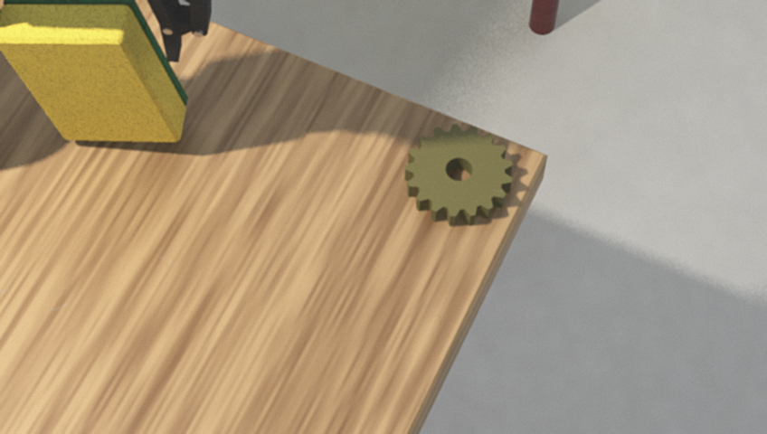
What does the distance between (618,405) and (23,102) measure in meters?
0.753

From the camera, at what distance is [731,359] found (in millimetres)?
1499

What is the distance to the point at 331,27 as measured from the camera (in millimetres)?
1680

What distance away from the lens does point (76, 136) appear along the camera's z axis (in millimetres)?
874

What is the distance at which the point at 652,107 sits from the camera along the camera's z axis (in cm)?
163.5

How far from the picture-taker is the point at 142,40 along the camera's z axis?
803 millimetres

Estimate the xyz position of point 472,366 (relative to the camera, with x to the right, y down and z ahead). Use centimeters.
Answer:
(8.4, 14.1, 149.4)

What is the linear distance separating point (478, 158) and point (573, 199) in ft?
2.371

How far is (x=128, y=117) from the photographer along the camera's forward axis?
2.775 ft

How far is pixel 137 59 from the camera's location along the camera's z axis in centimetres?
79.7

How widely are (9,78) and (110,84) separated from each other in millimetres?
120

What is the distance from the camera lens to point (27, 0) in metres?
0.795

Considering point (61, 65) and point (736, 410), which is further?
point (736, 410)

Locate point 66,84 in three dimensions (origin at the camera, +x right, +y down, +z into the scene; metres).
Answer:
(-0.164, -0.069, 0.820)

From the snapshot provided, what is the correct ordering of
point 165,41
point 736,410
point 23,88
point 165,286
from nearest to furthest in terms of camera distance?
point 165,41
point 165,286
point 23,88
point 736,410

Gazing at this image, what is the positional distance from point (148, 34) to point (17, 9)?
0.218 ft

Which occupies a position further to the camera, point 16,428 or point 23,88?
point 23,88

